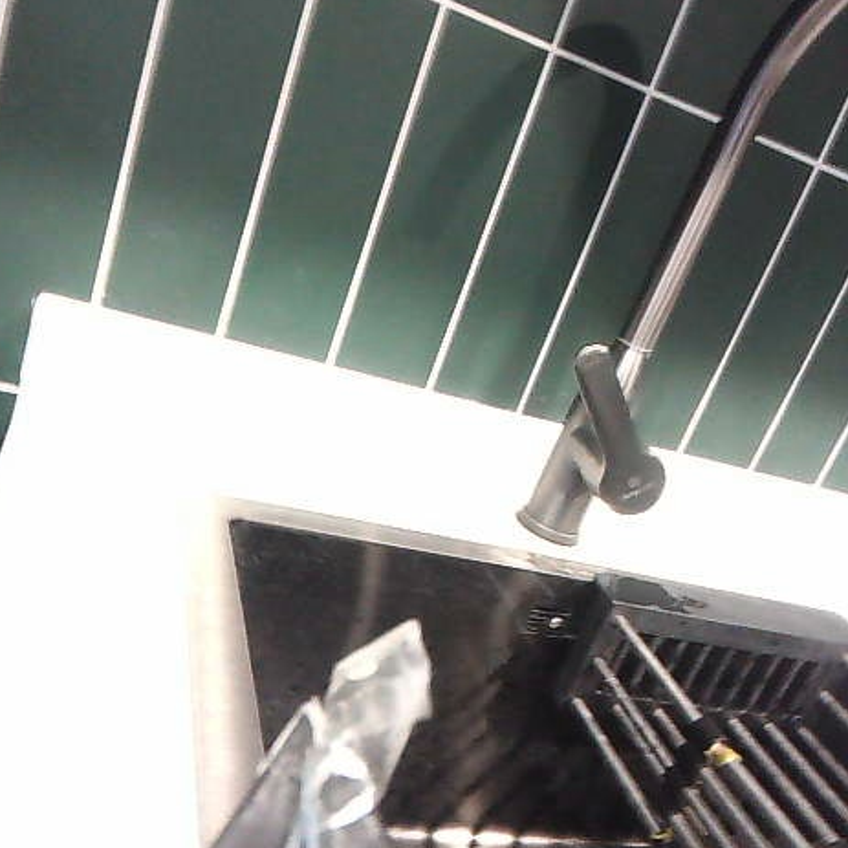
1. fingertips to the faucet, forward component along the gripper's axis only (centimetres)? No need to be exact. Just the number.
36
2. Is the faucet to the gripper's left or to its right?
right
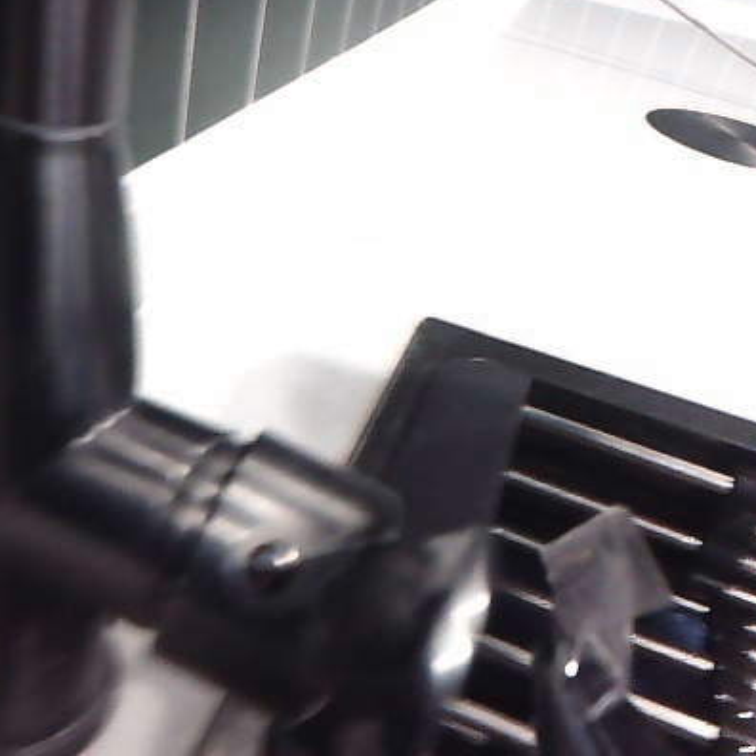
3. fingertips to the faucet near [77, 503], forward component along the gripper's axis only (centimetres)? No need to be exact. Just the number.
5
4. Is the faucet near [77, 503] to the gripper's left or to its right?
left
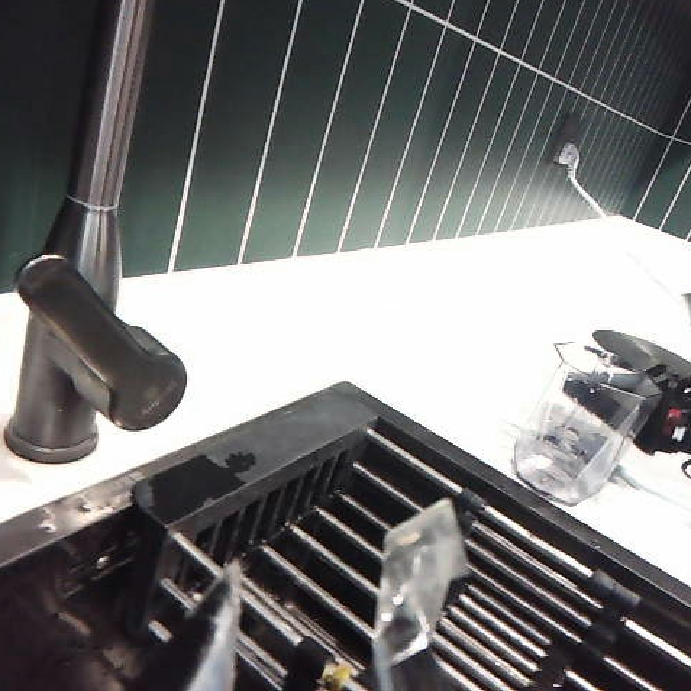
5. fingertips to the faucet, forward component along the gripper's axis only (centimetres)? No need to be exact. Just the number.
18
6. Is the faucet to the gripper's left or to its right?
left
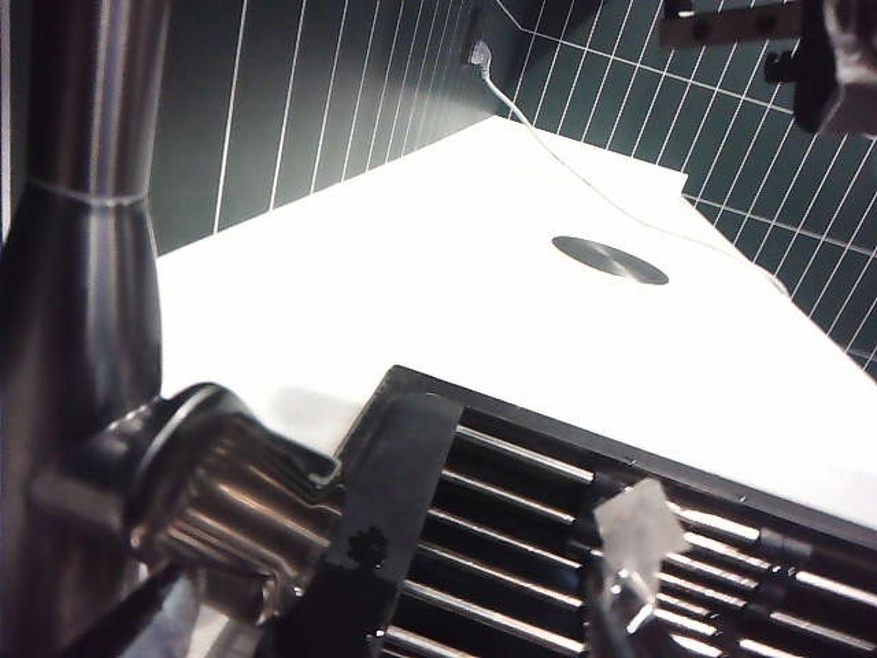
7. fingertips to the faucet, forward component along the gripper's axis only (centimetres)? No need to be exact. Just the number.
5
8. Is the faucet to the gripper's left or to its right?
left
